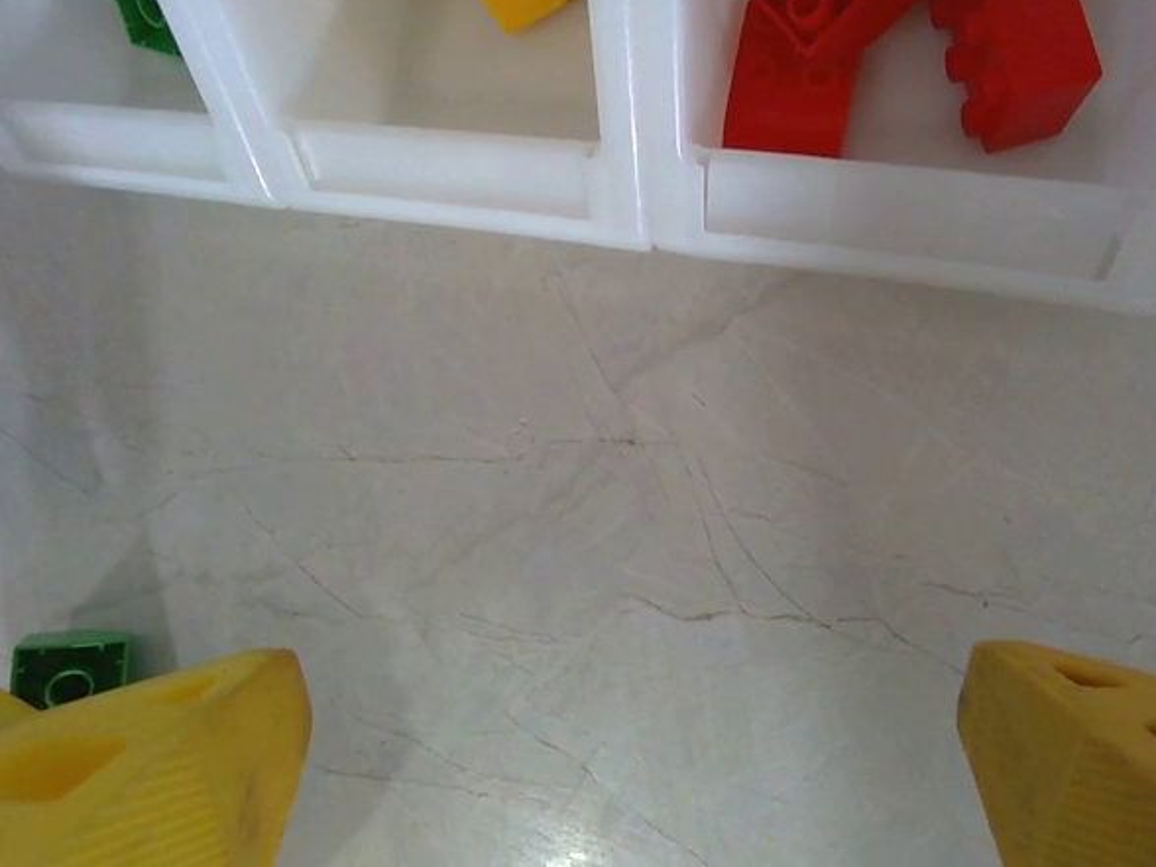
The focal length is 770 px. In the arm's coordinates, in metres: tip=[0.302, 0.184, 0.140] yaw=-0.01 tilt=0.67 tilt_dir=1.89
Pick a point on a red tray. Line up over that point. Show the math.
Red tray: pixel (905, 236)
Where the gripper would land: (747, 598)
Offset right in the picture ~ 0.044 m
Offset up in the picture ~ 0.084 m
Picture right, in the arm's axes = (cos(yaw), sin(yaw)) = (cos(-0.01), sin(-0.01)) = (1.000, -0.010)
Picture up, in the arm's axes = (-sin(yaw), cos(yaw)) = (0.010, 1.000)
Move = offset right * picture right + offset up * picture up = 0.044 * (1.000, -0.010) + 0.084 * (0.010, 1.000) = (0.045, 0.084) m
Goal = tip + move = (0.302, 0.184) + (0.045, 0.084) = (0.347, 0.268) m
Distance to move = sqrt(0.045**2 + 0.084**2) = 0.095 m
Lined up before moving (within 0.02 m)? 0.095 >= 0.02, so no
